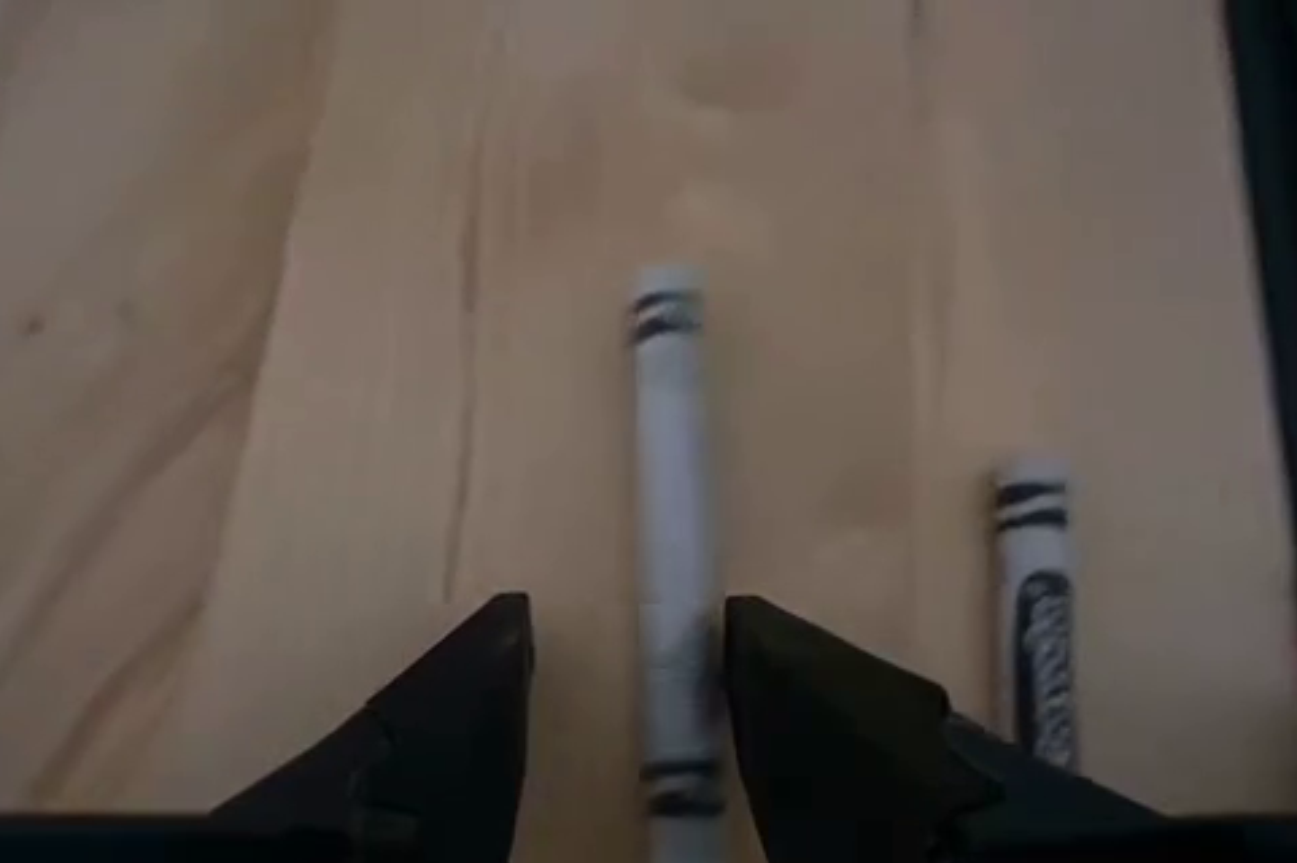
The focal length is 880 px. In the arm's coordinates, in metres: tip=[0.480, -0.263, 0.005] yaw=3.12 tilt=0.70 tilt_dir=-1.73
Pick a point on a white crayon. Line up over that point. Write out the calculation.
White crayon: at (672, 538)
Where the gripper would land: (639, 645)
Error right in the image ~ 0.003 m
Error up in the image ~ 0.010 m
Image right, in the arm's axes = (cos(yaw), sin(yaw)) = (cos(3.12), sin(3.12)) = (-1.000, 0.022)
Image up, in the arm's axes = (-sin(yaw), cos(yaw)) = (-0.022, -1.000)
Move = error right * image right + error up * image up = 0.003 * (-1.000, 0.022) + 0.010 * (-0.022, -1.000) = (-0.003, -0.010) m
New position = tip + move = (0.480, -0.263) + (-0.003, -0.010) = (0.477, -0.273) m
Length of the move = sqrt((-0.003)**2 + (-0.010)**2) = 0.010 m
Lined up to begin with (within 0.02 m)? 0.010 < 0.02, so yes
